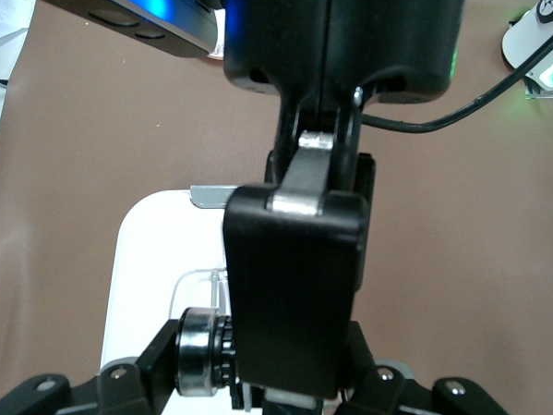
Out of point (416, 187) and point (145, 4), the one further from the camera is point (416, 187).
Between point (202, 274) and point (42, 385), the one lying at greater depth is point (202, 274).
The distance separating point (145, 4) and point (416, 187) is roughly 22.8 inches.
The depth at point (282, 346) is 4.4 inches.
The image puts point (115, 134) at a depth of 25.6 inches.
The distance from the camera to point (480, 115) is 26.0 inches.
The segment joining point (115, 134) and point (202, 274) has a length of 14.7 inches.
